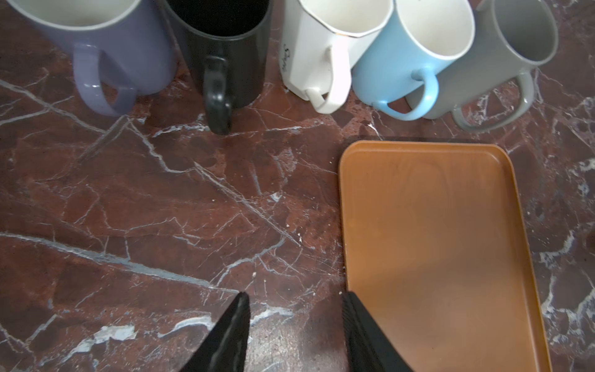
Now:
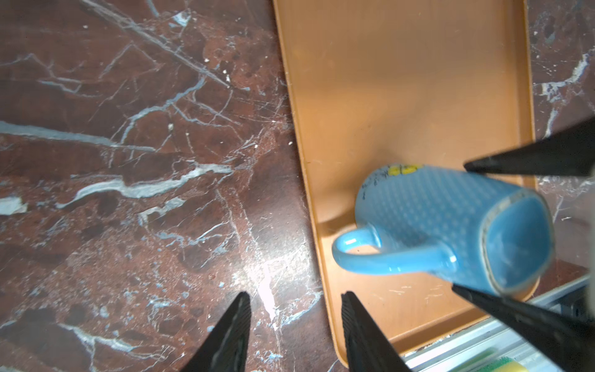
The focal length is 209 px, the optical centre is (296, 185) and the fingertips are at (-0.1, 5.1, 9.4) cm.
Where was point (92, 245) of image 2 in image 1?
out of view
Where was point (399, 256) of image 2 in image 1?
out of view
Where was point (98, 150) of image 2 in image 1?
[199, 290]
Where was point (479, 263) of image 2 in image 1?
out of view
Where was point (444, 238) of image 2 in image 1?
out of view
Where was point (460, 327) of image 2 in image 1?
out of view
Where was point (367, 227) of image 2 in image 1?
out of view
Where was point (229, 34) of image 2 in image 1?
[305, 208]
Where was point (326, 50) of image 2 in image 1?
[373, 223]
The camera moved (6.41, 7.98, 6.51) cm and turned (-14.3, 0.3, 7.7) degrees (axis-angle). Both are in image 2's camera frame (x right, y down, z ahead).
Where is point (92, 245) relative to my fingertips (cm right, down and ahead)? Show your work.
Same point in image 1: out of view, so can't triangulate
Estimated depth ≈ 16.1 cm
Right of the camera ≈ -15.8 cm
Down from the camera ≈ 4.3 cm
From the fingertips = (right, down, depth) - fingertips = (-15.8, 4.3, 16.1) - (-0.1, 5.1, 9.4) = (-15.7, -0.8, 6.7) cm
Between the fingers? no
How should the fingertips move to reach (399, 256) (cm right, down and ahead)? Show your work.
Same point in image 1: out of view, so can't triangulate
Estimated depth ≈ 12.2 cm
Right of the camera ≈ 6.0 cm
Down from the camera ≈ 3.9 cm
From the fingertips = (right, down, depth) - fingertips = (6.0, 3.9, 12.2) - (-0.1, 5.1, 9.4) = (6.1, -1.2, 2.8) cm
Between the fingers? no
